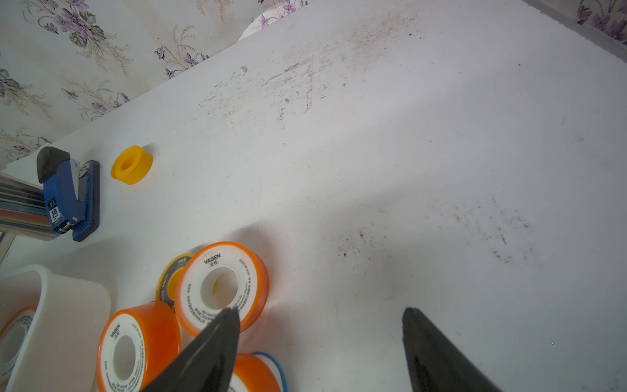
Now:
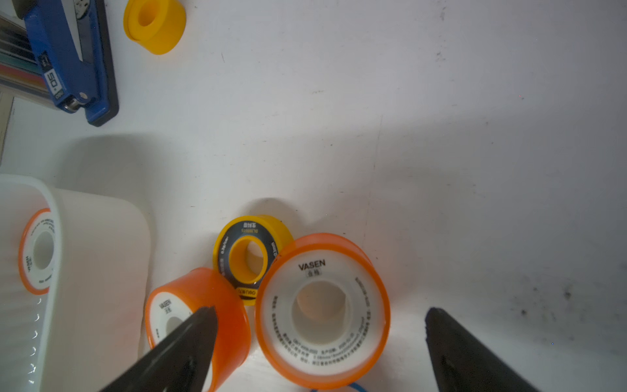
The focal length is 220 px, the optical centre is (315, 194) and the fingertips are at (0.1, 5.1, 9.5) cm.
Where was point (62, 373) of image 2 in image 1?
out of view
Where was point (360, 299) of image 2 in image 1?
[243, 272]
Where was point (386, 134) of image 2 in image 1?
[264, 186]
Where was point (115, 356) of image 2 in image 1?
out of view
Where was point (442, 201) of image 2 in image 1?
[295, 211]
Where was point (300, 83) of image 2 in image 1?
[218, 175]
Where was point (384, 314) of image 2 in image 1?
[258, 276]
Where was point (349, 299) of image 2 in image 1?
[237, 274]
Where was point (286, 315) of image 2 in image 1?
[197, 295]
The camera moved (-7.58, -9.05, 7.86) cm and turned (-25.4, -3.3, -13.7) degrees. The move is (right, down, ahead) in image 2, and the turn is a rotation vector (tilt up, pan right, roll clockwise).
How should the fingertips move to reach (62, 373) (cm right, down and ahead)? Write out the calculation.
In image 1: out of view, so can't triangulate
Depth by eye ≈ 12.5 cm
Right of the camera ≈ -14.4 cm
Down from the camera ≈ 9.5 cm
From the fingertips = (right, down, depth) - fingertips = (-14.4, 9.5, 12.5) - (0.1, 5.1, 9.5) = (-14.5, 4.4, 3.0) cm
If I closed now, would that point be between the fingertips? no
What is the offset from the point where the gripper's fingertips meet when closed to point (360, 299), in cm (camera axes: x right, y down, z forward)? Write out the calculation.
In image 1: (243, 272)
Lens distortion: small
Corrected for the turn = (243, 272) rotated by (25.4, 3.3, 13.7) degrees = (255, 155)
Shift in y = 155 - 299 = -144 px
Pixels from centre = 155 - 194 = -39 px
Depth = (focal length · move down - pixels from centre · move ahead) / shift = (220 · (-9.05) - (-39) · 7.86) / (-144) = (-1991 - (-306.54)) / (-144) = -1684.46 / (-144) = 11.7 cm
Right of the camera ≈ 2.4 cm
Down from the camera ≈ 5.2 cm
From the fingertips = (right, down, depth) - fingertips = (2.4, 5.2, 11.7) - (0.1, 5.1, 9.5) = (2.3, 0.1, 2.2) cm
If I closed now, would that point be between the fingertips? no
